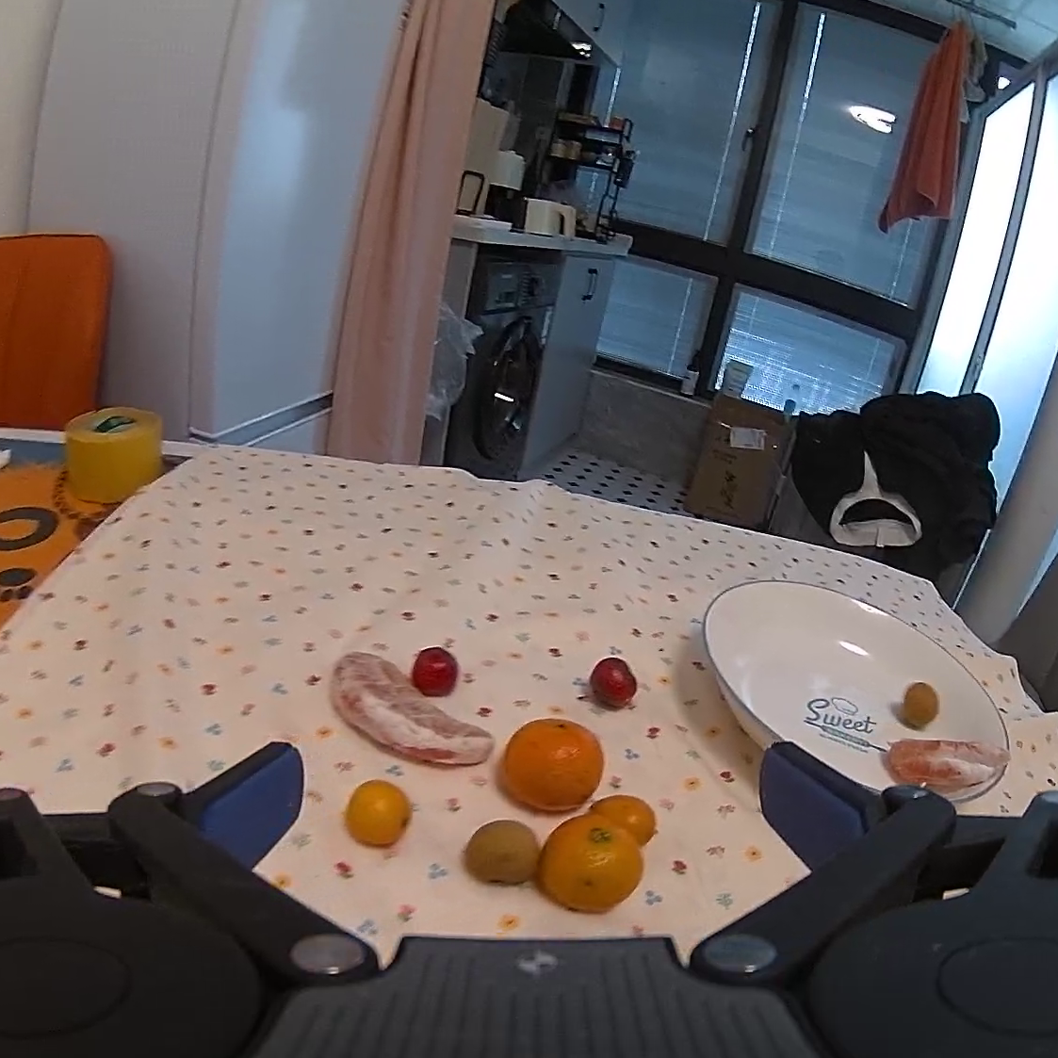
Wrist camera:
Q: Is the small smooth orange fruit @ column 554, row 758's width under 0.7 inches? (Y/N)
A: N.
Q: Please identify which of the peeled pink segment @ column 377, row 699 and the yellow tape roll is nearest the camera.
A: The peeled pink segment.
Q: need distance the white plate @ column 816, row 669 to the small smooth orange fruit @ column 554, row 758
I need it in inches.
A: 9.0 inches.
Q: What depth does the camera see the white plate at? I need it in inches.
A: 17.1 inches.
